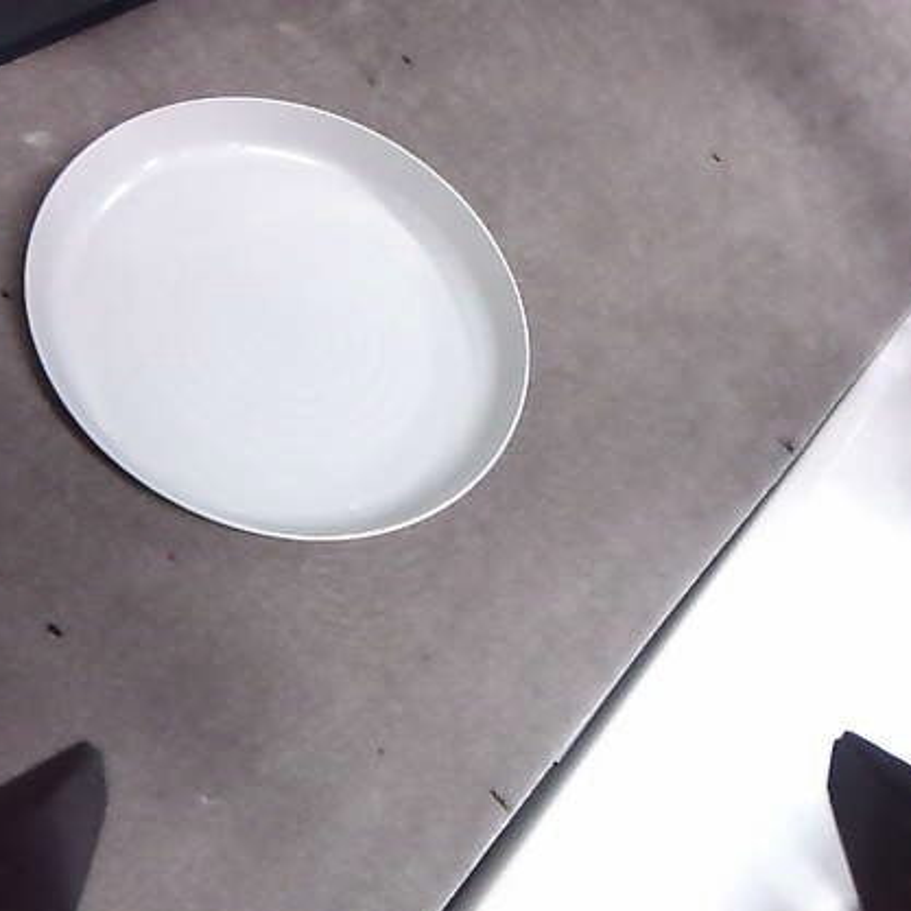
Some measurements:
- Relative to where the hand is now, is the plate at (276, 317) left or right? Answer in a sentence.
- Compared with the jaws, the plate at (276, 317) is off to the left.
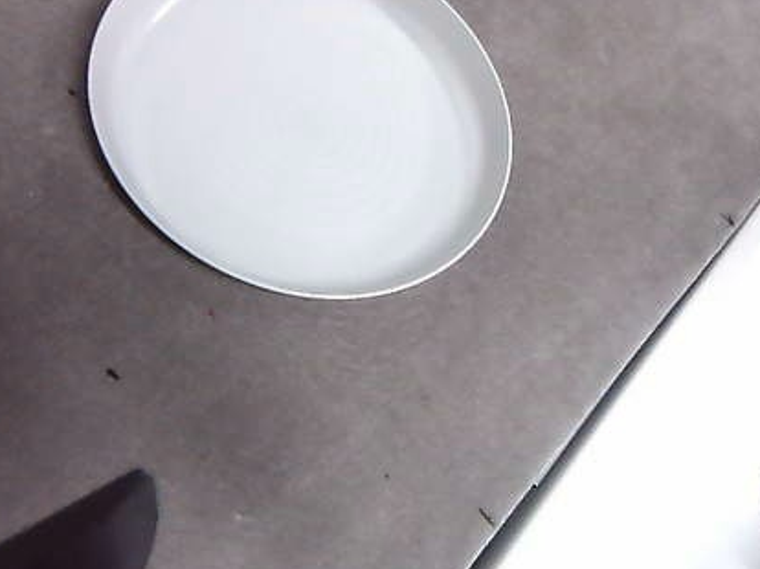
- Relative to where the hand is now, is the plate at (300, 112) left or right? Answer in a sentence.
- Compared with the jaws, the plate at (300, 112) is off to the left.
